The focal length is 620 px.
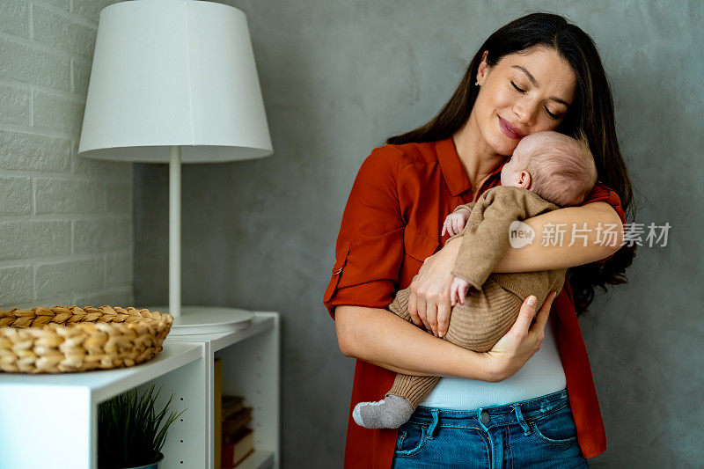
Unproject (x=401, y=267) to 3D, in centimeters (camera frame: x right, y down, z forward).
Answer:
(11, 8, 141)

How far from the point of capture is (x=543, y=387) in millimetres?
1348

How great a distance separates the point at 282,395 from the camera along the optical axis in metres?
2.00

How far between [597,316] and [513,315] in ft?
2.46

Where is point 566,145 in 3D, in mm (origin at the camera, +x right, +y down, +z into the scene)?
(458, -190, 1325)

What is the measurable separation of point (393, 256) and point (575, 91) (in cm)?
56

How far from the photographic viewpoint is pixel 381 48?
1.90 meters

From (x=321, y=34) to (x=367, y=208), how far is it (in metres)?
0.81

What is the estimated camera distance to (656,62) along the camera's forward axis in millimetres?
1798

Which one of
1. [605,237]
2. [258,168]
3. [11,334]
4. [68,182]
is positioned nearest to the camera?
[11,334]

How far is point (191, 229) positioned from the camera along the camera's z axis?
2029 mm

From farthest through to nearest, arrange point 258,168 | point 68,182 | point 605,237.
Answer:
point 258,168
point 68,182
point 605,237

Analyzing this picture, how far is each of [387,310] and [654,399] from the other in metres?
1.01

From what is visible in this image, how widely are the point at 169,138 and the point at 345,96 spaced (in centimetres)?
65

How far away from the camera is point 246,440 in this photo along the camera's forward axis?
6.12ft

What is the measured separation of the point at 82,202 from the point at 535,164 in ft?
3.99

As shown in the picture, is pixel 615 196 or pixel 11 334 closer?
pixel 11 334

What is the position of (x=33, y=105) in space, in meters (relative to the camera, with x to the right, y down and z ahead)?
(-0.79, -0.32, 1.53)

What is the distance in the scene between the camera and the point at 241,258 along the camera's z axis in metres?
2.00

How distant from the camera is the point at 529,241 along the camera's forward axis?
122 centimetres

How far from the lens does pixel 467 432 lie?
1284mm

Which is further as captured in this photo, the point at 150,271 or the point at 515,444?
the point at 150,271

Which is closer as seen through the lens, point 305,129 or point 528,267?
point 528,267
